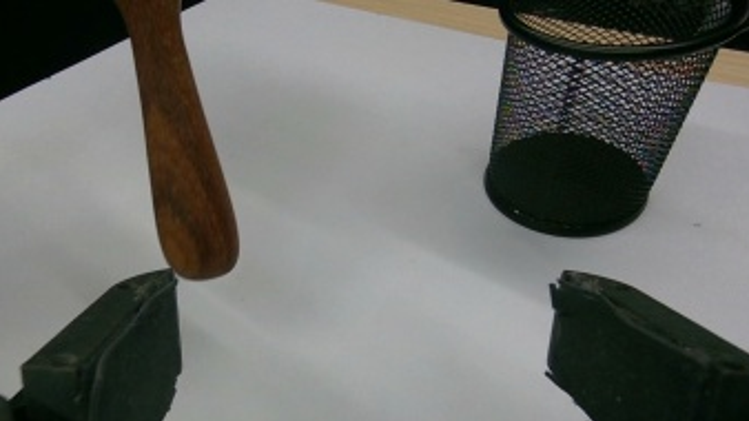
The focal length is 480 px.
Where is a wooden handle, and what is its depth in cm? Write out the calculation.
Pixel: (198, 233)
Endpoints: (147, 142), (207, 130)
Apparent span = sqrt((207 - 147)^2 + (142 - 130)^2) = 61 px
True span ≈ 2.2 cm
Distance from the camera = focal length * true span / apparent span = 480 * 2.2 / 61 = 17.3 cm
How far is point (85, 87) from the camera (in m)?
0.425
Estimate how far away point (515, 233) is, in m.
0.248
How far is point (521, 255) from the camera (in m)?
0.238
